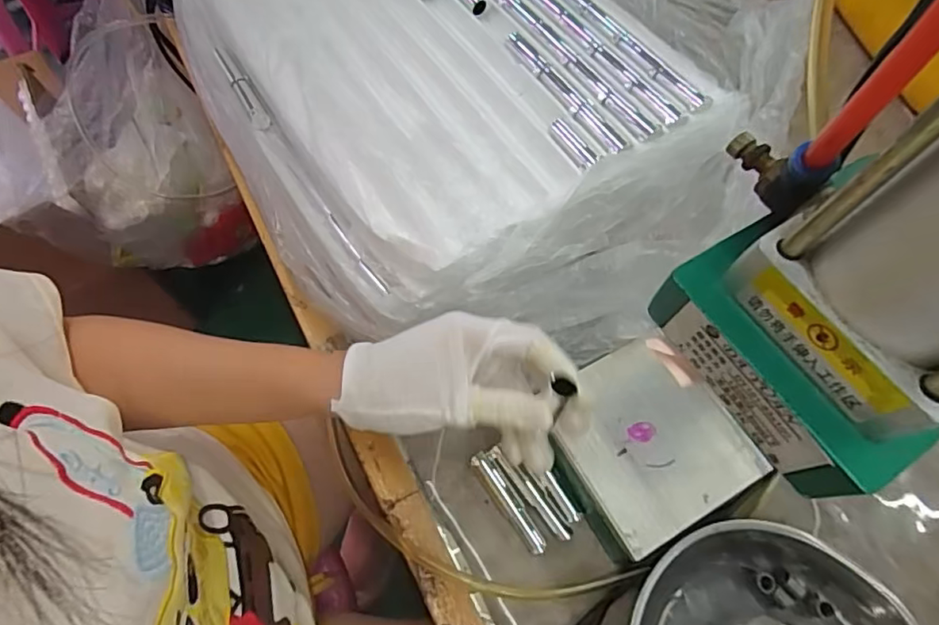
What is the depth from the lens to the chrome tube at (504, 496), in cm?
40.8
